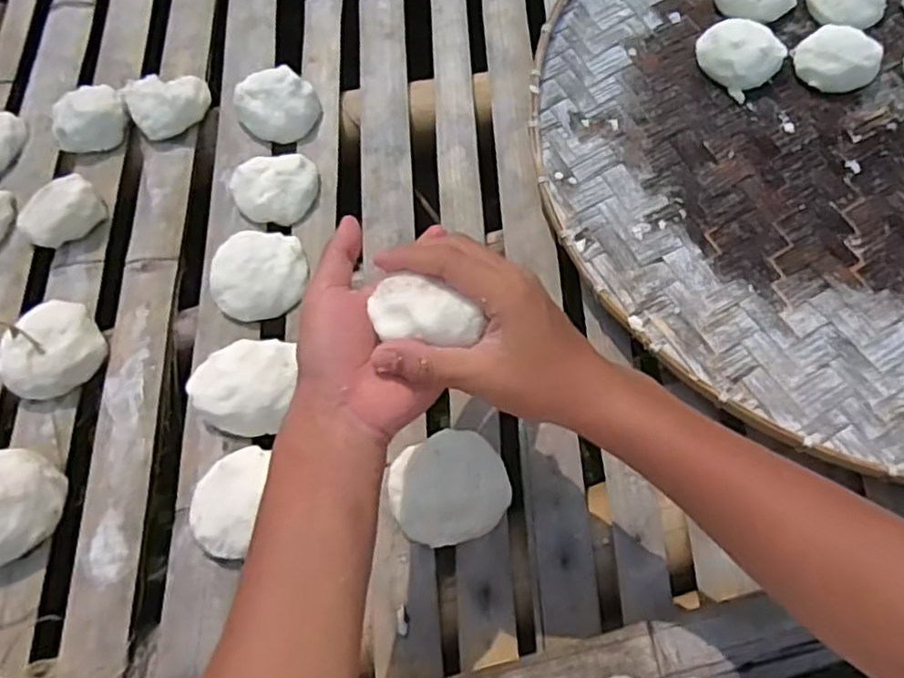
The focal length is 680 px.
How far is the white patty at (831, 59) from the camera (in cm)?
68.1
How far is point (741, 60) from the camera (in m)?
0.672
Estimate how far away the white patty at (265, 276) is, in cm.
62.2
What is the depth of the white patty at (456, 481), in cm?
52.1
